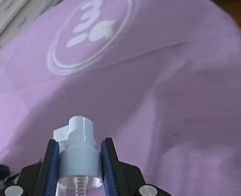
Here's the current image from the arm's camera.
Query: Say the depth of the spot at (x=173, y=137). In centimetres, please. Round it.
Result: 14 cm, roughly.
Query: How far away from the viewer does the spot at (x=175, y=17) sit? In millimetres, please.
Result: I'd say 199 mm.
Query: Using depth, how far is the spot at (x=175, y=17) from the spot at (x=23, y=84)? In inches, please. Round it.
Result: It comes to 9 in.
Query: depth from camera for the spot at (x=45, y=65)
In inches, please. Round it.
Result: The spot at (x=45, y=65) sits about 12 in away.
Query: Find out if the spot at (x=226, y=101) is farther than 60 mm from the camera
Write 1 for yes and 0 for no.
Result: 1
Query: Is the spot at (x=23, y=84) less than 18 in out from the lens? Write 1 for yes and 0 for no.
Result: 1
